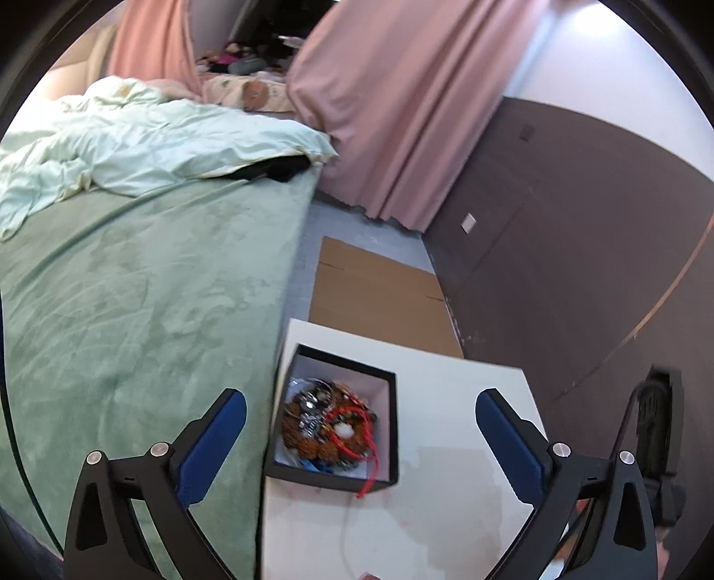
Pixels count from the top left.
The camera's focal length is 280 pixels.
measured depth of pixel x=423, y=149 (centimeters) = 132.3
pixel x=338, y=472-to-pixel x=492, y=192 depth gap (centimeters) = 94.8
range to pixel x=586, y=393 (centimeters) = 55.1
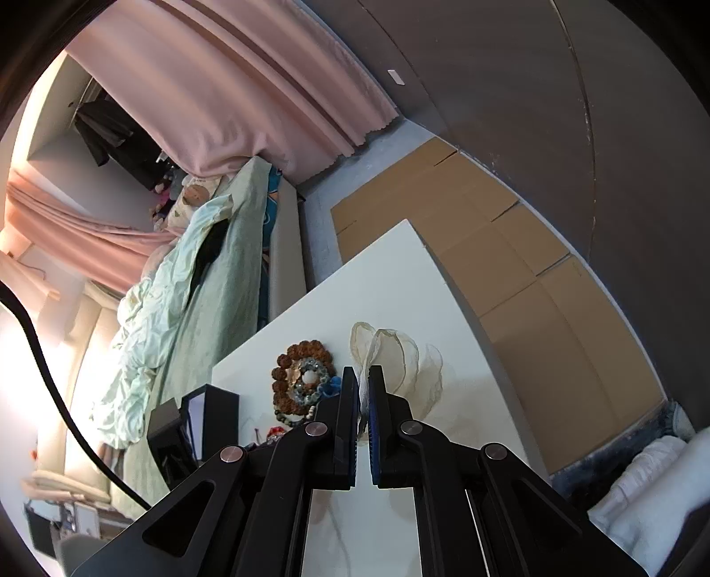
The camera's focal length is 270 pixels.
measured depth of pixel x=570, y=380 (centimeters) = 43.8
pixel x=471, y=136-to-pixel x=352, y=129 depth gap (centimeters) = 58.8
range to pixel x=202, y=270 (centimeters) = 77.6
